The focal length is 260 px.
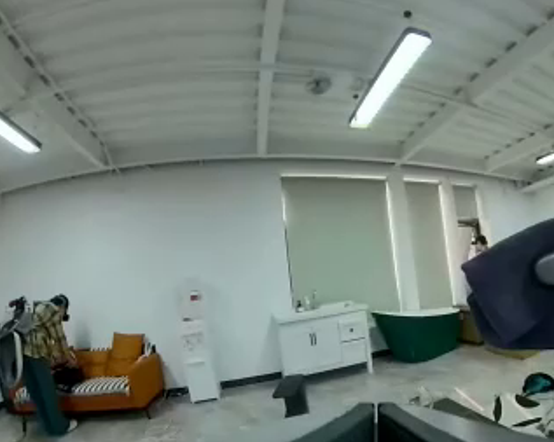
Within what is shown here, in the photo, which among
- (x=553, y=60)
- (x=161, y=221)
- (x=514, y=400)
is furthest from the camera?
(x=161, y=221)

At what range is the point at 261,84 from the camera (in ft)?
7.025

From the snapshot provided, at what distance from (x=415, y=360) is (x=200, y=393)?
2.410 meters

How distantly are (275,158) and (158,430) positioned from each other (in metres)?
3.178

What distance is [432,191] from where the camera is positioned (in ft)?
12.029

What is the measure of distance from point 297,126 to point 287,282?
1.796 m

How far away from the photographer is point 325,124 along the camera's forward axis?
301.4 centimetres

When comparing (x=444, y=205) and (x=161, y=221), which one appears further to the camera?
(x=444, y=205)

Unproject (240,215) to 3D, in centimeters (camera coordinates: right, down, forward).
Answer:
(-43.4, -6.4, 329.2)

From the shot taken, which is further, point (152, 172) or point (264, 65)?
point (152, 172)

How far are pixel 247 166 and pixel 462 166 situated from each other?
10.294 ft

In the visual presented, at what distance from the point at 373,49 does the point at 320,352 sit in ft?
9.189

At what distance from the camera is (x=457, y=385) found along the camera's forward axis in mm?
1624

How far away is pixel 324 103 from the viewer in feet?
8.628

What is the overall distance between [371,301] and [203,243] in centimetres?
219.2

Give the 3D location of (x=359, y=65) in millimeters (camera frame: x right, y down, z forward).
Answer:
(598, -1341, 2078)

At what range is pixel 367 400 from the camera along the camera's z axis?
1829mm

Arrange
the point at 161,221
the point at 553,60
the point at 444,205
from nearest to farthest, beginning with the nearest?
the point at 553,60, the point at 161,221, the point at 444,205

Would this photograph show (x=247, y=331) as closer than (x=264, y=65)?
No

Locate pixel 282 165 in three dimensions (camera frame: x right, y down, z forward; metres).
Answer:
(0.053, -0.714, 3.498)

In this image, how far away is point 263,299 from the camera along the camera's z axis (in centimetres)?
304.1

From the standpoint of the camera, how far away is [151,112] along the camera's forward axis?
2.638m

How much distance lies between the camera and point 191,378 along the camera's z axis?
2.493 meters
